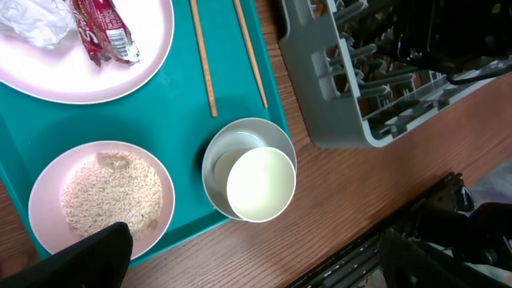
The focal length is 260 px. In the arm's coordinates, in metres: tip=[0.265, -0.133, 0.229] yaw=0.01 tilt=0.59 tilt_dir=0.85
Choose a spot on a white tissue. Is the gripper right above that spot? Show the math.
White tissue: at (38, 20)
Spot straight below the gripper: (174, 167)
Offset right in the picture ≈ -0.119 m
Offset up in the picture ≈ 0.134 m
Picture right, in the arm's axes = (cos(yaw), sin(yaw)) = (cos(0.01), sin(0.01)) = (1.000, 0.010)
Picture up, in the arm's axes = (-sin(yaw), cos(yaw)) = (-0.010, 1.000)
Move = offset right × picture right + offset up × picture up = -0.119 × (1.000, 0.010) + 0.134 × (-0.010, 1.000) = (-0.120, 0.133) m
New position = tip + move = (0.265, -0.133) + (-0.120, 0.133) = (0.145, 0.000) m
Distance to move = √((-0.120)² + 0.133²) = 0.179 m
Lined up (within 0.02 m)? 0.179 ≥ 0.02, so no
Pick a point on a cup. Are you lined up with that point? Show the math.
Cup: at (254, 177)
Spot straight below the gripper: (174, 167)
Offset right in the picture ≈ 0.077 m
Offset up in the picture ≈ -0.007 m
Picture right, in the arm's axes = (cos(yaw), sin(yaw)) = (cos(0.01), sin(0.01)) = (1.000, 0.010)
Picture up, in the arm's axes = (-sin(yaw), cos(yaw)) = (-0.010, 1.000)
Move = offset right × picture right + offset up × picture up = 0.077 × (1.000, 0.010) + (-0.007) × (-0.010, 1.000) = (0.077, -0.006) m
New position = tip + move = (0.265, -0.133) + (0.077, -0.006) = (0.342, -0.139) m
Distance to move = √(0.077² + (-0.006)²) = 0.077 m
Lined up (within 0.02 m)? 0.077 ≥ 0.02, so no
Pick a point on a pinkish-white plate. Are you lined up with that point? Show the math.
Pinkish-white plate: at (56, 74)
Spot straight below the gripper: (174, 167)
Offset right in the picture ≈ -0.115 m
Offset up in the picture ≈ 0.096 m
Picture right, in the arm's axes = (cos(yaw), sin(yaw)) = (cos(0.01), sin(0.01)) = (1.000, 0.010)
Picture up, in the arm's axes = (-sin(yaw), cos(yaw)) = (-0.010, 1.000)
Move = offset right × picture right + offset up × picture up = -0.115 × (1.000, 0.010) + 0.096 × (-0.010, 1.000) = (-0.116, 0.095) m
New position = tip + move = (0.265, -0.133) + (-0.116, 0.095) = (0.149, -0.038) m
Distance to move = √((-0.116)² + 0.095²) = 0.150 m
Lined up (within 0.02 m)? 0.150 ≥ 0.02, so no
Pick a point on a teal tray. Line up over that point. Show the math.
Teal tray: at (158, 119)
Spot straight below the gripper: (174, 167)
Offset right in the picture ≈ -0.018 m
Offset up in the picture ≈ 0.056 m
Picture right, in the arm's axes = (cos(yaw), sin(yaw)) = (cos(0.01), sin(0.01)) = (1.000, 0.010)
Picture up, in the arm's axes = (-sin(yaw), cos(yaw)) = (-0.010, 1.000)
Move = offset right × picture right + offset up × picture up = -0.018 × (1.000, 0.010) + 0.056 × (-0.010, 1.000) = (-0.019, 0.056) m
New position = tip + move = (0.265, -0.133) + (-0.019, 0.056) = (0.246, -0.077) m
Distance to move = √((-0.019)² + 0.056²) = 0.059 m
Lined up already (within 0.02 m)? 0.059 ≥ 0.02, so no
